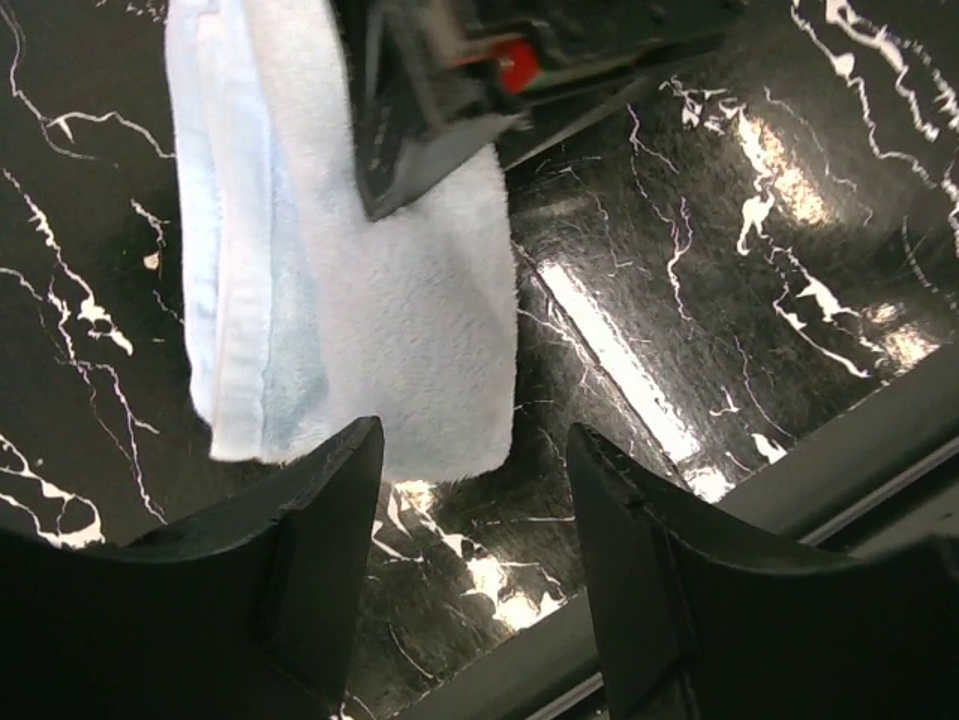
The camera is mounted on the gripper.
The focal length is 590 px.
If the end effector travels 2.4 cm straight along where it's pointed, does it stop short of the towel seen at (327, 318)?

yes

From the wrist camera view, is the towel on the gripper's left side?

yes

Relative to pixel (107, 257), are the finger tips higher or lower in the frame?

lower

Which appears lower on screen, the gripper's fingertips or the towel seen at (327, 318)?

the gripper's fingertips

